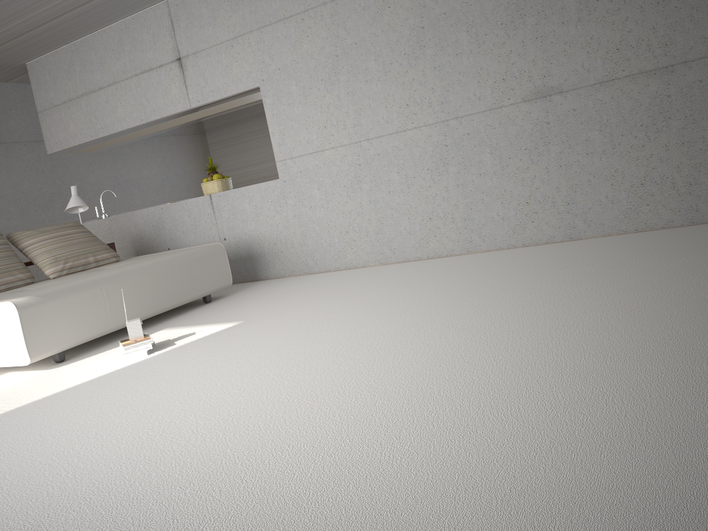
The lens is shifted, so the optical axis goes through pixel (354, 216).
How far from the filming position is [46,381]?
12.6ft

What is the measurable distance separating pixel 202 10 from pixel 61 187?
13.5 ft

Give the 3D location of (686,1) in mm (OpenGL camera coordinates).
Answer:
(2373, 1531, -4356)

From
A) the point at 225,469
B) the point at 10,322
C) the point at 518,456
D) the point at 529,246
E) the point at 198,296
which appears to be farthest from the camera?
the point at 198,296

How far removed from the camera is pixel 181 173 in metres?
11.1

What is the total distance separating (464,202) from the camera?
535 cm

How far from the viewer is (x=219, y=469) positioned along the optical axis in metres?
2.01

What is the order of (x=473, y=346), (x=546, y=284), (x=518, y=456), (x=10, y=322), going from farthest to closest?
(x=10, y=322) > (x=546, y=284) > (x=473, y=346) > (x=518, y=456)

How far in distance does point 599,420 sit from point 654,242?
110 inches

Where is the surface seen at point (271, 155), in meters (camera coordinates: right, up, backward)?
(-1.51, 1.12, -11.18)

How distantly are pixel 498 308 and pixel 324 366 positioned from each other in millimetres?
1034

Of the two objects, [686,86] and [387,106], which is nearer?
[686,86]

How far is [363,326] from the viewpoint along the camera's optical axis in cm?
354

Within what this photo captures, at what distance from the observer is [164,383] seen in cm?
321

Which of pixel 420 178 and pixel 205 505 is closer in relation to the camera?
pixel 205 505

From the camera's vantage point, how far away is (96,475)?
217 cm

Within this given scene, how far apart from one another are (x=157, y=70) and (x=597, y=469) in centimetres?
633

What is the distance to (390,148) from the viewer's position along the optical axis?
560 cm

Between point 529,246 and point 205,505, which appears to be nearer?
point 205,505

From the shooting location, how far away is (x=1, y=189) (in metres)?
8.15

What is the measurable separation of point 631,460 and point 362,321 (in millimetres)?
2209

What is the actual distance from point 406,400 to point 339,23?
13.8 feet

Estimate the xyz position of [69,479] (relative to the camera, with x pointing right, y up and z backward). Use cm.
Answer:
(-102, -94, -218)
